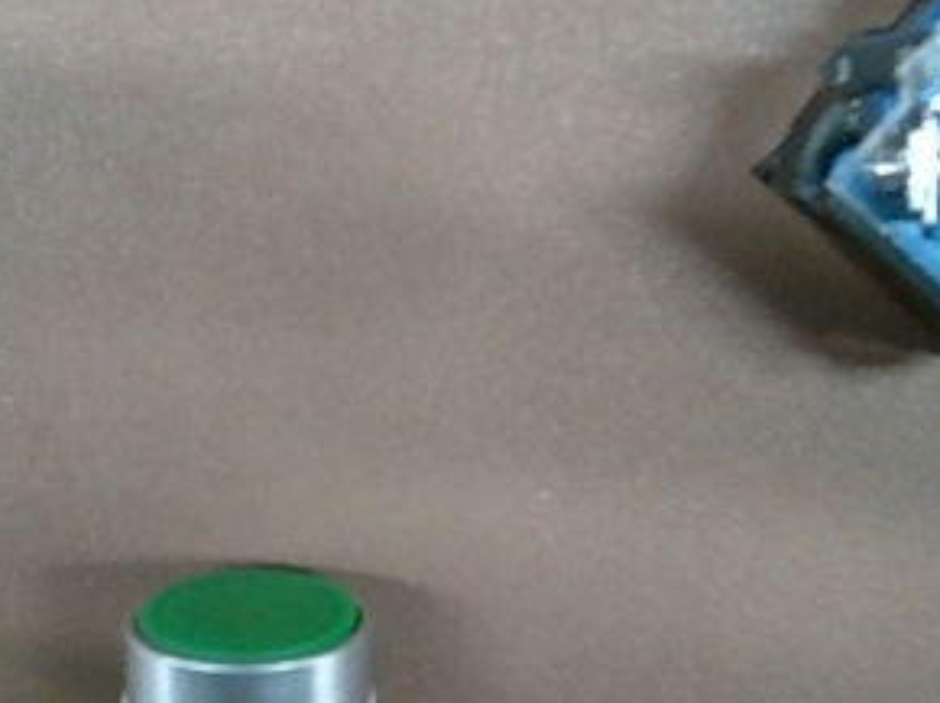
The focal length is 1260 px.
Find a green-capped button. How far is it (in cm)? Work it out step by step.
Pixel: (241, 613)
Edges: (137, 615), (361, 615)
Size in pixels = 361 − 137 = 224 px
True size ≈ 2.4 cm
Depth = focal length × true size / size in pixels = 1260 × 2.4 / 224 = 13.5 cm
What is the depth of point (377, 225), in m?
0.139
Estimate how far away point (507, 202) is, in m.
0.137
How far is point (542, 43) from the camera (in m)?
0.133
